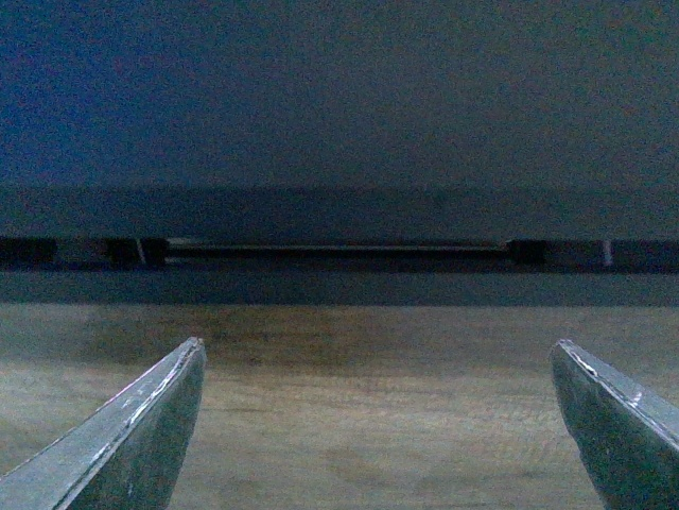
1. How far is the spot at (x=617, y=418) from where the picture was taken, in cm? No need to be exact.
~8 cm
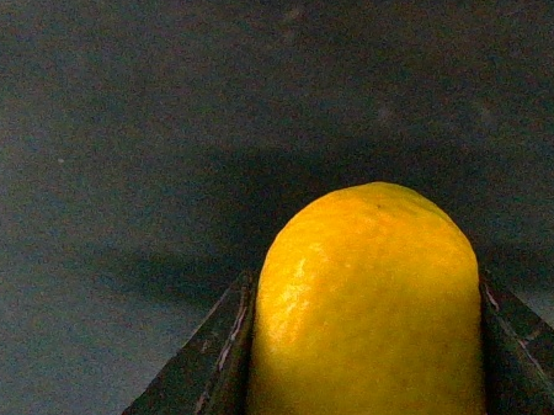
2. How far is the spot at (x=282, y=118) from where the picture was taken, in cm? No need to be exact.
~17 cm
